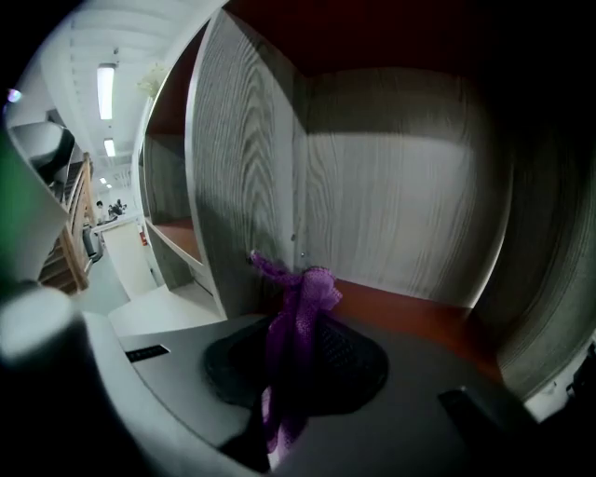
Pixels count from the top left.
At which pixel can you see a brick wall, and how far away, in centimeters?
not visible
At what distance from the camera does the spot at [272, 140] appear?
about 10.5 cm
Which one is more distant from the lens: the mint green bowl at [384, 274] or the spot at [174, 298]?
mint green bowl not found
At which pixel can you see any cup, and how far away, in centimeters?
not in the image
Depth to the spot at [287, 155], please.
about 12.7 cm
